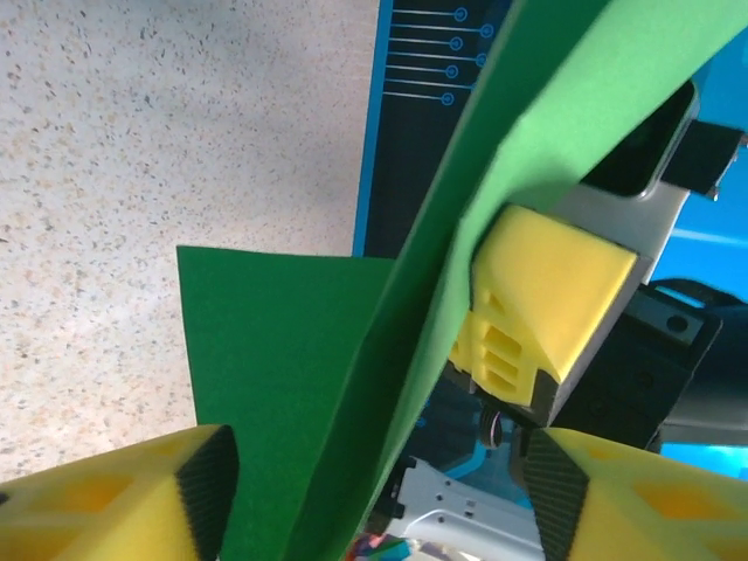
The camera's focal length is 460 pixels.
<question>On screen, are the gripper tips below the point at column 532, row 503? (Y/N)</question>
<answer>N</answer>
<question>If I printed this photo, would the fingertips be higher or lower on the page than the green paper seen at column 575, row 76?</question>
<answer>lower</answer>
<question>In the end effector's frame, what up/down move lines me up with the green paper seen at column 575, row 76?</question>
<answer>up 6.8 cm</answer>
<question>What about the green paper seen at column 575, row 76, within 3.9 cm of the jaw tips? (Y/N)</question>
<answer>N</answer>
